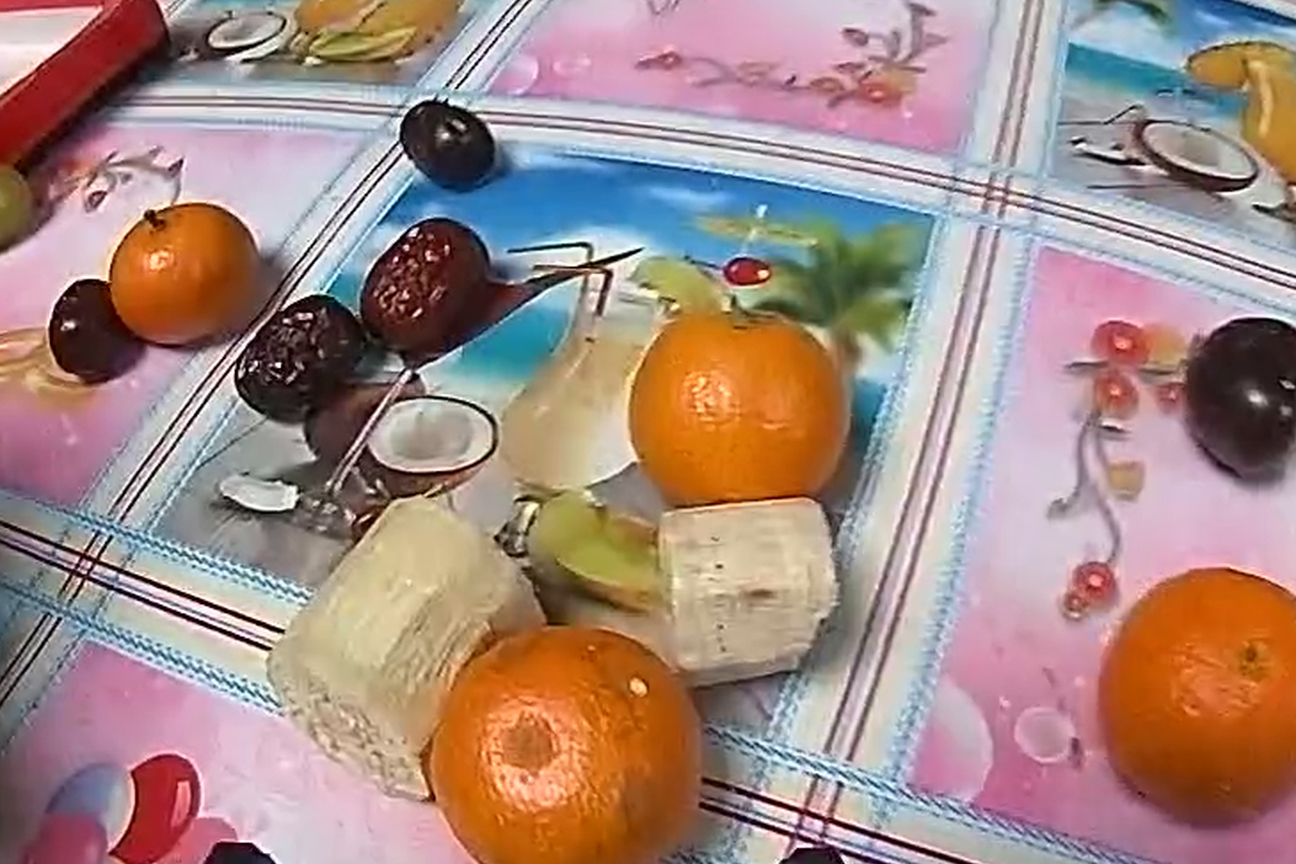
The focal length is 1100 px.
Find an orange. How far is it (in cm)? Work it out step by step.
Pixel: (564, 747)
Edge pixels: (429, 760), (699, 760)
Size in the image = 699 - 429 = 270 px
True size ≈ 3.6 cm
Distance = focal length × true size / size in the image = 1100 × 3.6 / 270 = 14.7 cm
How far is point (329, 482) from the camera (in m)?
0.207
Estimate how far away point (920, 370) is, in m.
0.197
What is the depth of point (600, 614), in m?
0.181
